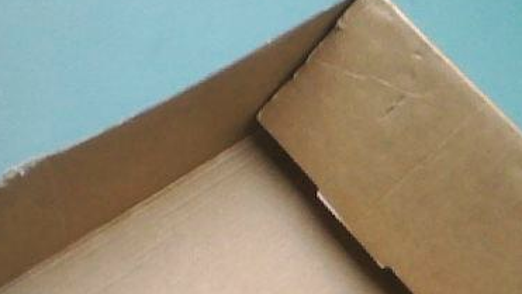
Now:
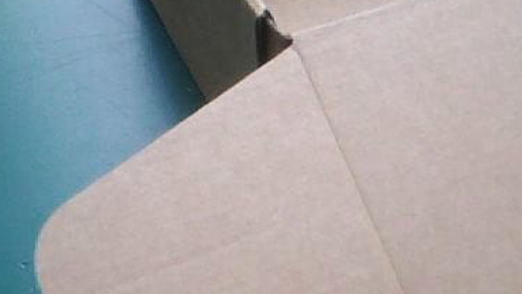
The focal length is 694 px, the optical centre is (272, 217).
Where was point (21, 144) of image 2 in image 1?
out of view
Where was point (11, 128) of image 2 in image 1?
out of view
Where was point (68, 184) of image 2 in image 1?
out of view
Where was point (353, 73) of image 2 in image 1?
out of view
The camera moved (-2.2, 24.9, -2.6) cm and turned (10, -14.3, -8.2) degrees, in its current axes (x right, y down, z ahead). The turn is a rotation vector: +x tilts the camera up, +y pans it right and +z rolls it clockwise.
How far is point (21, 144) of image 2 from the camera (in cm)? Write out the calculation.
Match in image 1: out of view, so can't triangulate
Depth ≈ 32.4 cm
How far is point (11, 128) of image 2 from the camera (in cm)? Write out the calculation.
Match in image 1: out of view, so can't triangulate
Depth ≈ 32.9 cm
